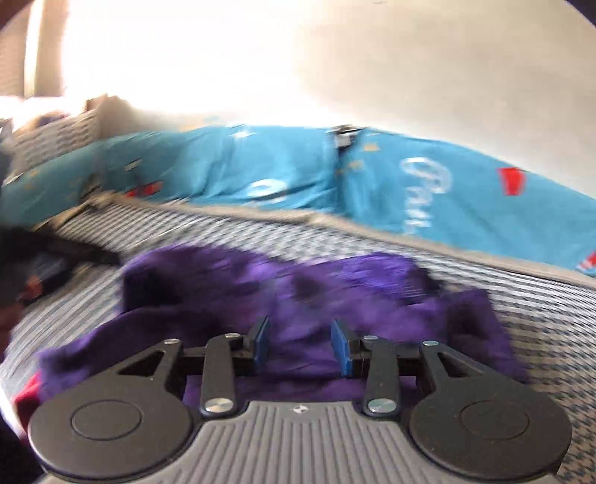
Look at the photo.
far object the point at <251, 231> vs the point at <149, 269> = point at <251, 231>
